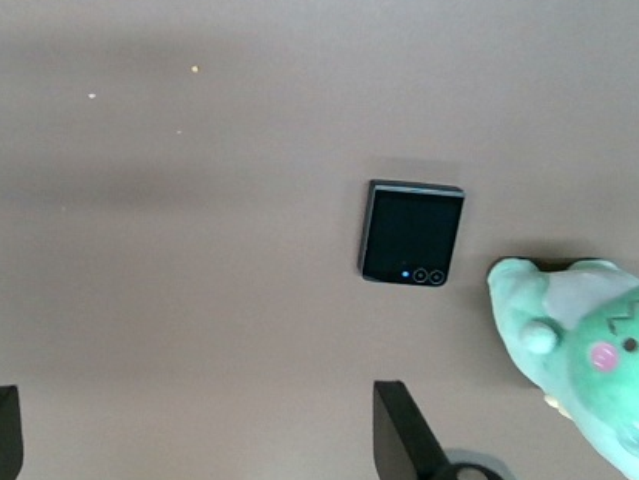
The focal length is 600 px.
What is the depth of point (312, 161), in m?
0.469
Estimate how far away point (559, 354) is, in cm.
40.3
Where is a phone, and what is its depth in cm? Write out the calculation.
Location: (412, 233)
Opposite edges: (403, 284), (417, 184)
Size in the image = sqrt((417 - 403)^2 + (284 - 184)^2) = 101 px
Physical size ≈ 8.4 cm
Distance = focal length * physical size / size in the image = 600 * 8.4 / 101 = 49.9 cm
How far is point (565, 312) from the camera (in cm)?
40.9
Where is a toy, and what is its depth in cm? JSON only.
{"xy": [627, 368], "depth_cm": 34.2}
